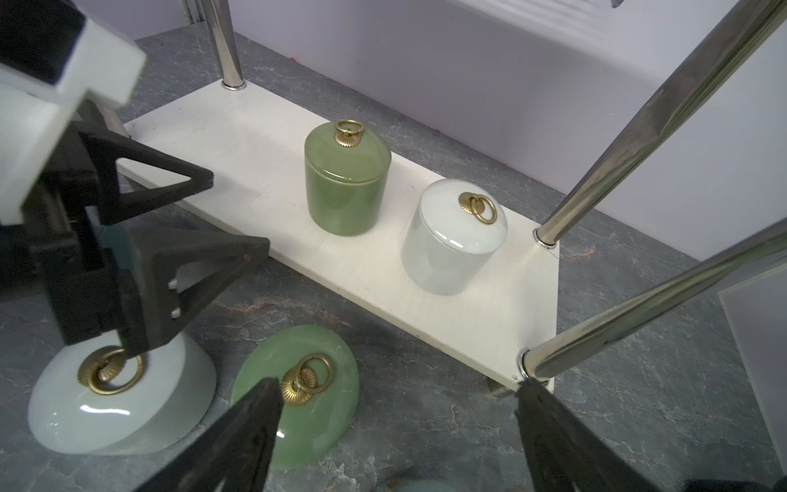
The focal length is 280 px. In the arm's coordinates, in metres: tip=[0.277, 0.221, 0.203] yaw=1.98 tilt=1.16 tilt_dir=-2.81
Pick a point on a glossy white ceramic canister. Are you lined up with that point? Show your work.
Glossy white ceramic canister: at (137, 421)
Where the gripper would land if lowered vertically: (354, 447)
Gap right in the picture ≈ -0.131 m
Gap up in the picture ≈ 0.002 m
Picture right, in the arm's axes = (cos(yaw), sin(yaw)) = (cos(1.98), sin(1.98)) = (-0.398, 0.917)
Picture up, in the arm's axes = (-sin(yaw), cos(yaw)) = (-0.917, -0.398)
Move = gap right × picture right + gap up × picture up = -0.131 × (-0.398, 0.917) + 0.002 × (-0.917, -0.398) = (0.050, -0.121) m
Target = tip + move = (0.277, 0.221) + (0.050, -0.121) = (0.327, 0.100) m
Length of the move = √(0.050² + (-0.121)²) = 0.131 m
Lined up (within 0.02 m)? 0.131 ≥ 0.02, so no
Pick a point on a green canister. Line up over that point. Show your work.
Green canister: at (348, 154)
Where the gripper would land if lowered vertically: (354, 447)
Gap right in the picture ≈ -0.036 m
Gap up in the picture ≈ 0.174 m
Picture right, in the arm's axes = (cos(yaw), sin(yaw)) = (cos(1.98), sin(1.98)) = (-0.398, 0.917)
Picture up, in the arm's axes = (-sin(yaw), cos(yaw)) = (-0.917, -0.398)
Move = gap right × picture right + gap up × picture up = -0.036 × (-0.398, 0.917) + 0.174 × (-0.917, -0.398) = (-0.145, -0.102) m
Target = tip + move = (0.277, 0.221) + (-0.145, -0.102) = (0.132, 0.119) m
Length of the move = √((-0.145)² + (-0.102)²) = 0.177 m
Already lined up (within 0.02 m)? 0.177 ≥ 0.02, so no
